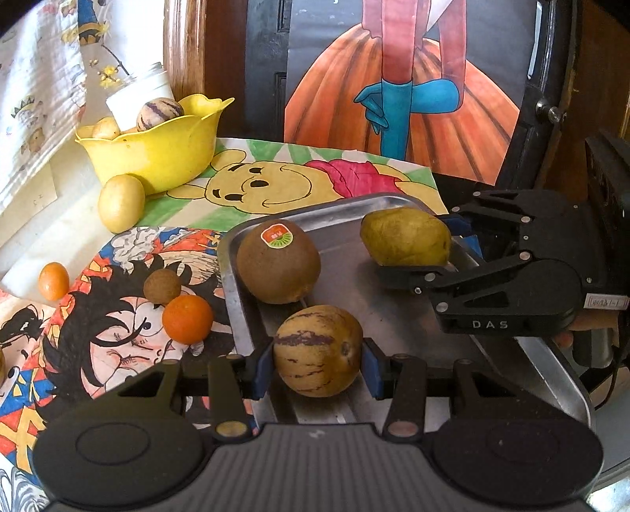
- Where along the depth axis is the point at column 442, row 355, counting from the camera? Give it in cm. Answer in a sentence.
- The depth of the point at column 442, row 355 is 17.6 cm.
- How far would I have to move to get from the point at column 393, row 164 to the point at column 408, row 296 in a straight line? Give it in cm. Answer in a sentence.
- The 3D distance between the point at column 393, row 164 and the point at column 408, row 296 comes to 29.2 cm.
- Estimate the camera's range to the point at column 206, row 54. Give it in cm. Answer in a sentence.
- In camera coordinates, the point at column 206, row 54 has a depth of 35.1 cm.
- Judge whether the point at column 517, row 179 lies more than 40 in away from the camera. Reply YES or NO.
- NO
